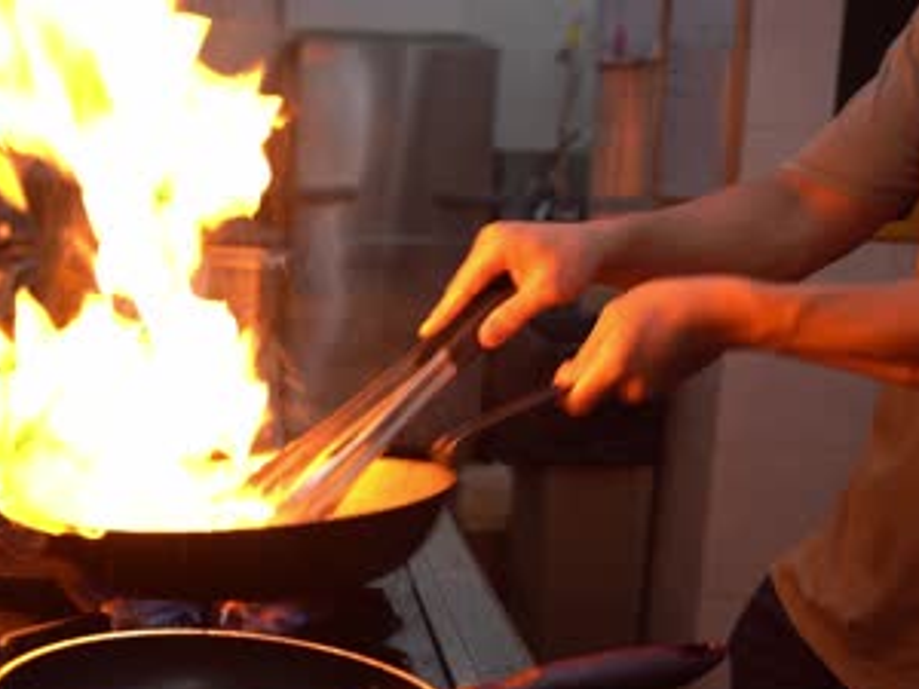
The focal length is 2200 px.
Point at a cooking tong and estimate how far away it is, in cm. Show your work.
Pixel: (381, 417)
Endpoints: (274, 500), (513, 289)
Span in pixels = √((513 − 274)² + (500 − 289)²) = 319 px
Real span ≈ 20.4 cm
Depth = focal length × real span / span in pixels = 2200 × 20.4 / 319 = 140.7 cm
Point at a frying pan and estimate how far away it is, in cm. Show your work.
Pixel: (289, 549)
Endpoints: (75, 586), (552, 396)
Span in pixels = √((552 − 75)² + (586 − 396)²) = 513 px
Real span ≈ 29.8 cm
Depth = focal length × real span / span in pixels = 2200 × 29.8 / 513 = 127.8 cm
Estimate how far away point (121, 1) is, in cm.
178.1
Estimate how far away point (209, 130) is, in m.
1.911
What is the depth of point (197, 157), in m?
1.877
